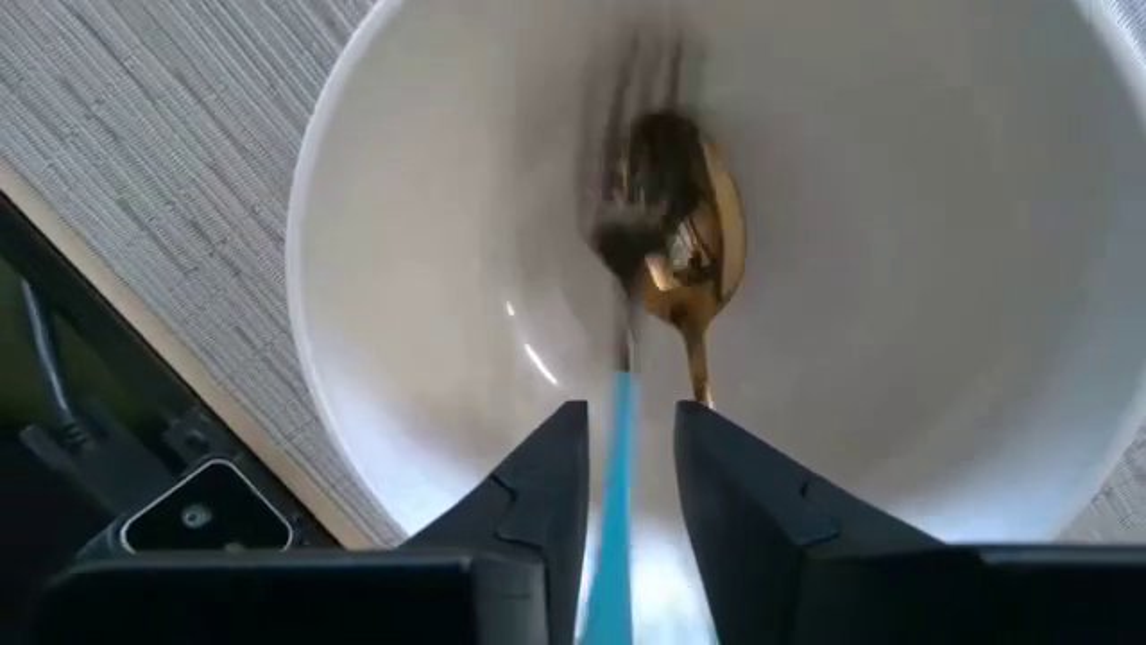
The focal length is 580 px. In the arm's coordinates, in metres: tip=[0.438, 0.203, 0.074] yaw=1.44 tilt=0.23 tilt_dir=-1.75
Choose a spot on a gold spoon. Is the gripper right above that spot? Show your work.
Gold spoon: pixel (674, 176)
Where the gripper would land: (668, 320)
Offset right in the image ≈ 0.000 m
Offset up in the image ≈ 0.039 m
Image right, in the arm's axes = (cos(yaw), sin(yaw)) = (cos(1.44), sin(1.44)) = (0.130, 0.991)
Image up, in the arm's axes = (-sin(yaw), cos(yaw)) = (-0.991, 0.130)
Move = offset right × image right + offset up × image up = 0.000 × (0.130, 0.991) + 0.039 × (-0.991, 0.130) = (-0.039, 0.005) m
Goal = tip + move = (0.438, 0.203) + (-0.039, 0.005) = (0.399, 0.208) m
Length of the move = √((-0.039)² + 0.005²) = 0.039 m
Lined up (within 0.02 m)? 0.039 ≥ 0.02, so no
